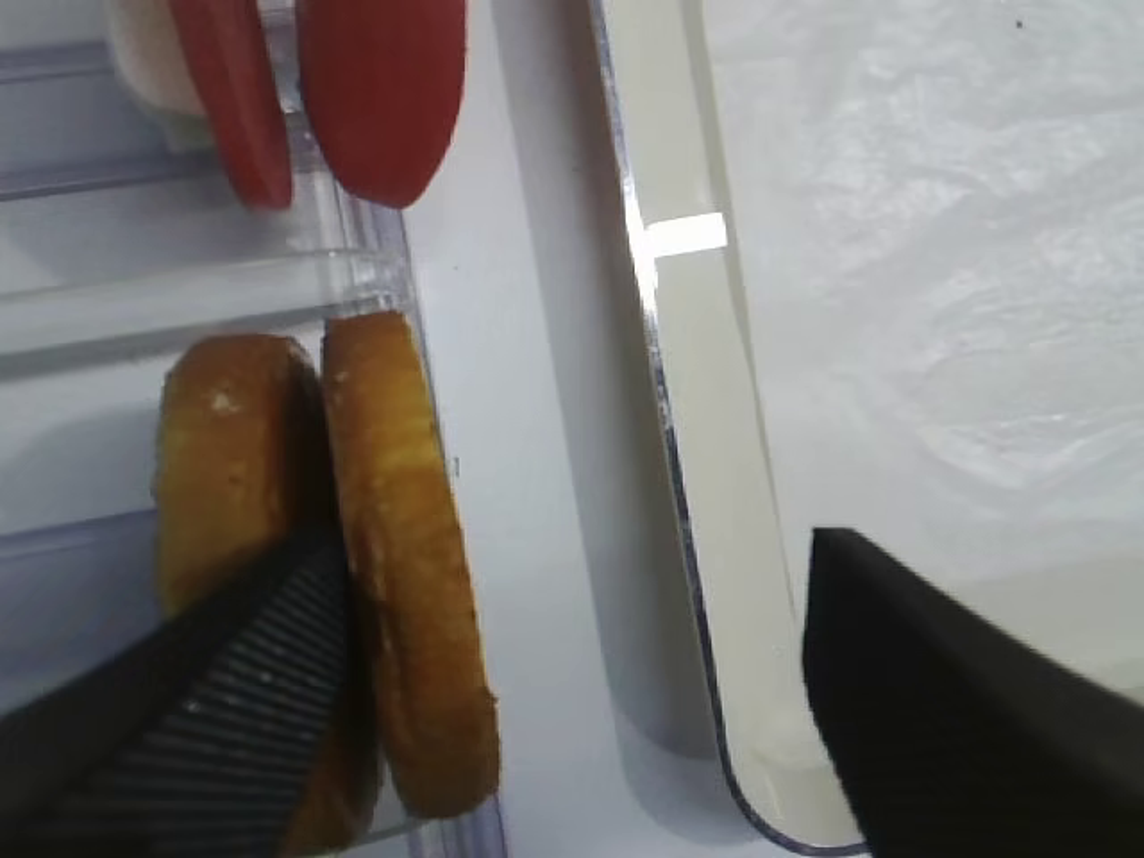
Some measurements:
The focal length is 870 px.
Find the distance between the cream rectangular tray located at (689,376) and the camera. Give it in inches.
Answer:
9.3 in
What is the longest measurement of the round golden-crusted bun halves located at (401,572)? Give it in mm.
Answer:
82 mm
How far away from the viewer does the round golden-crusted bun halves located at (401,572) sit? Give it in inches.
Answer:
4.9 in
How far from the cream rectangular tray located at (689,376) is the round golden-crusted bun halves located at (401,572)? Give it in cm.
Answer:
12.8 cm
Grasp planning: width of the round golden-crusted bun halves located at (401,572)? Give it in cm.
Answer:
1.6 cm
